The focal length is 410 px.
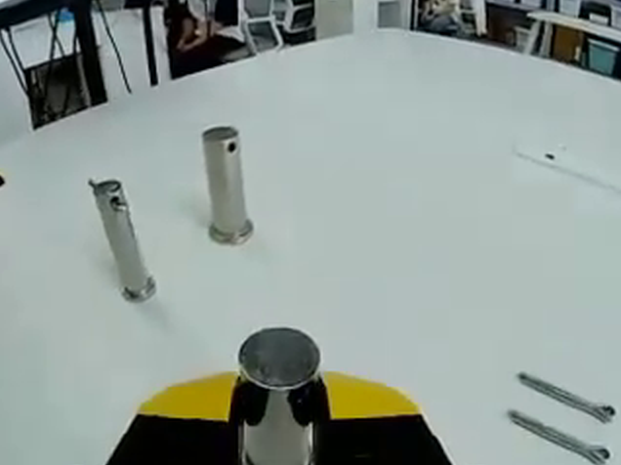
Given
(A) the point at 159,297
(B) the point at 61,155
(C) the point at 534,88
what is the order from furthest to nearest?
1. (C) the point at 534,88
2. (B) the point at 61,155
3. (A) the point at 159,297

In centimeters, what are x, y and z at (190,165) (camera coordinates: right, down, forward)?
(-9.7, -5.4, 32.0)

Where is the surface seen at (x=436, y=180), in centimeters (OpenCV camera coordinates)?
(9.8, -3.8, 30.6)

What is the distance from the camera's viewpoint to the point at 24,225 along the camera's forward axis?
24.3 cm

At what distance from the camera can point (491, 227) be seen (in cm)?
25.6

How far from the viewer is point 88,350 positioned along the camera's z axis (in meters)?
0.167

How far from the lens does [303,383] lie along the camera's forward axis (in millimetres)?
100

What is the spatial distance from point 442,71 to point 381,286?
0.505 meters

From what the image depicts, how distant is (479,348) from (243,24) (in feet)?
7.789

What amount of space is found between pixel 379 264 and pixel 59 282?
0.181 meters

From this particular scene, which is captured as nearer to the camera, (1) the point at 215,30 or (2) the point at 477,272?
(2) the point at 477,272

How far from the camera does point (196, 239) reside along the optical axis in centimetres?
24.1

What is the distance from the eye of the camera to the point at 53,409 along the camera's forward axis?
0.454 feet

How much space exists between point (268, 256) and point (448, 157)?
19.5cm

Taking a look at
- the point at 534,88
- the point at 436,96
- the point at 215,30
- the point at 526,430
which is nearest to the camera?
the point at 526,430

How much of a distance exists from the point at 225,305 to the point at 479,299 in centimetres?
13.1

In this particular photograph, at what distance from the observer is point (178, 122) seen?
399 millimetres

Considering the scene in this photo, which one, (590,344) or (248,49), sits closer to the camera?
(590,344)

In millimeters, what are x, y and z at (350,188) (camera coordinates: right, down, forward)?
(29, -31, 294)

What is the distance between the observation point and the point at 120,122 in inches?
15.89

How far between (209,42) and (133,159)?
1.998 meters

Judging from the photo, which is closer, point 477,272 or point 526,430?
point 526,430

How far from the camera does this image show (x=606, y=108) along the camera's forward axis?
0.505m
